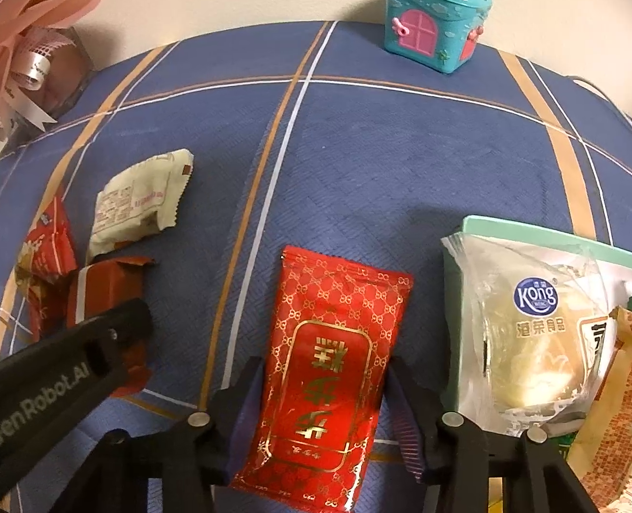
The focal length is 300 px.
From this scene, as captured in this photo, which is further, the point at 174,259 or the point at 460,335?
the point at 174,259

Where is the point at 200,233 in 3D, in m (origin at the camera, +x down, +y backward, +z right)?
(-0.013, -0.148, -0.061)

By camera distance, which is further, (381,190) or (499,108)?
(499,108)

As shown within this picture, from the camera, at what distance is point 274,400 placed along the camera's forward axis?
4.11 inches

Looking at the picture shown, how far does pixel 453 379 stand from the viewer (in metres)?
0.090

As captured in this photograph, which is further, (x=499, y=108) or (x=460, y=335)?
(x=499, y=108)

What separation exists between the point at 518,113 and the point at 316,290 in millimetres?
216

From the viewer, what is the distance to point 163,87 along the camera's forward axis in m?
0.223

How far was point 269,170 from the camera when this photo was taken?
0.526 ft

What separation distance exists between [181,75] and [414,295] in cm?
28.3

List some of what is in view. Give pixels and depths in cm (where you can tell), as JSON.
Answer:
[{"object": "teal toy house", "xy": [434, 27]}, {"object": "red gold-patterned packet", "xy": [330, 379], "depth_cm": 10.6}, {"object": "pale green box", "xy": [453, 331], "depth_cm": 10.0}, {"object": "blue cloth", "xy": [355, 178], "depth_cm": 15.4}]

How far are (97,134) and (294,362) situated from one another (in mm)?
280

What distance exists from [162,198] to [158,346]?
0.076 m

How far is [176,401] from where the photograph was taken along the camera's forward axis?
0.115m

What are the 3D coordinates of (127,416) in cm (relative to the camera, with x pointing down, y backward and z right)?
(7.9, -11.2, -9.8)

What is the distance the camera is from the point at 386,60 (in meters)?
0.208

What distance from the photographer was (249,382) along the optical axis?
0.095m

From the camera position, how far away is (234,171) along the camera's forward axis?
163 mm
